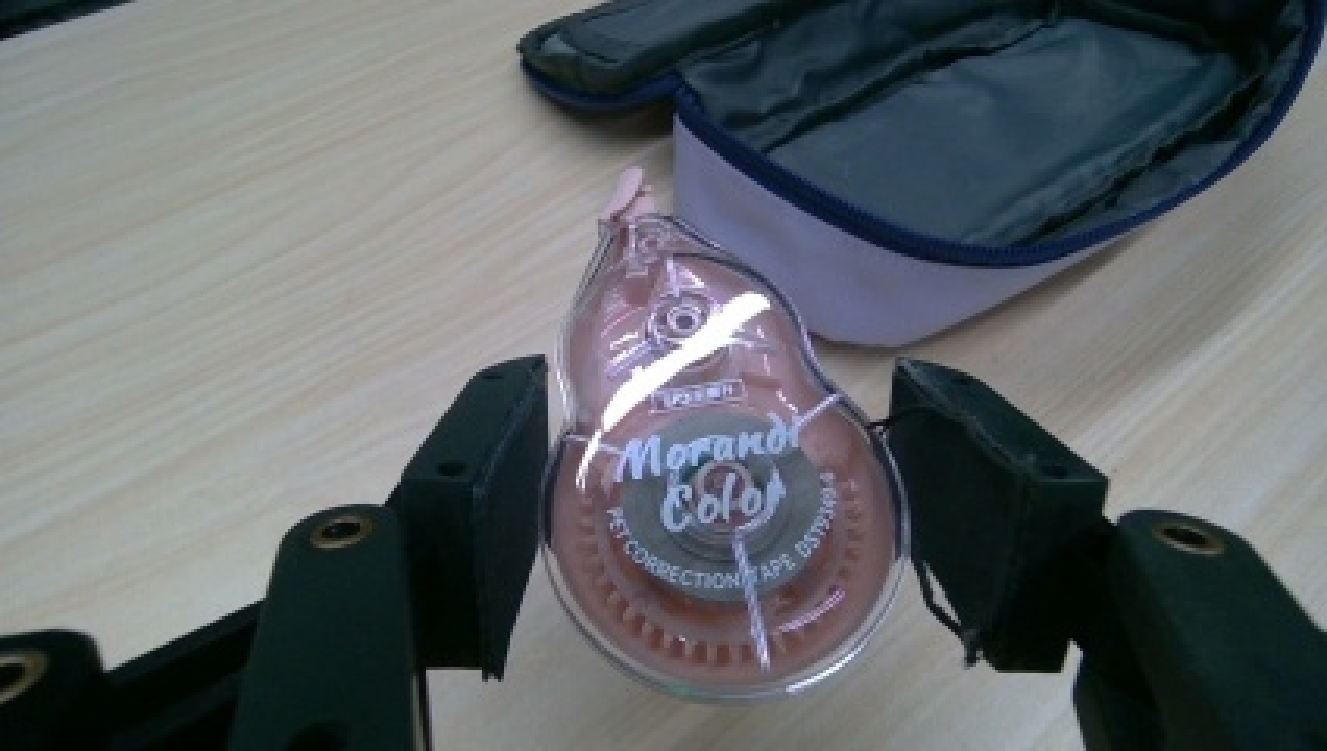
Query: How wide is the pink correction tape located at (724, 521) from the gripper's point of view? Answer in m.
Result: 0.045 metres, roughly.
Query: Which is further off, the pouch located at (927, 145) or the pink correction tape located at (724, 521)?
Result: The pouch is the farther one.
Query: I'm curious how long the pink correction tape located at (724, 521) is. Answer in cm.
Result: It's about 6.6 centimetres long.
